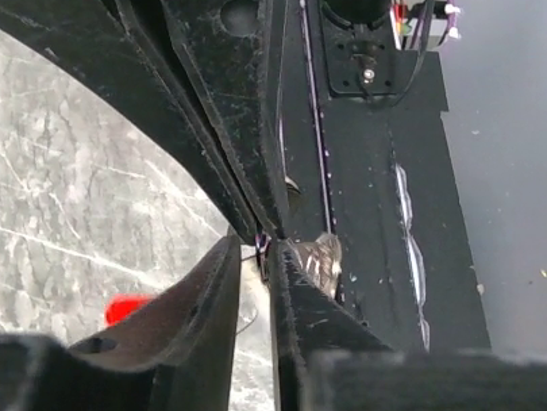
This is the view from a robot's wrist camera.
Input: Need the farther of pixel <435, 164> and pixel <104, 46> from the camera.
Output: Pixel <435, 164>.
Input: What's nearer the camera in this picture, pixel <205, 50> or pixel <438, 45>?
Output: Pixel <205, 50>.
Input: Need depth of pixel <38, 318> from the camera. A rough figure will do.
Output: ~40 centimeters.
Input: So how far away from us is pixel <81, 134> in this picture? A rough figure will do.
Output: ~45 centimeters.
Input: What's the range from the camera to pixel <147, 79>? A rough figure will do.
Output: ~10 centimeters.
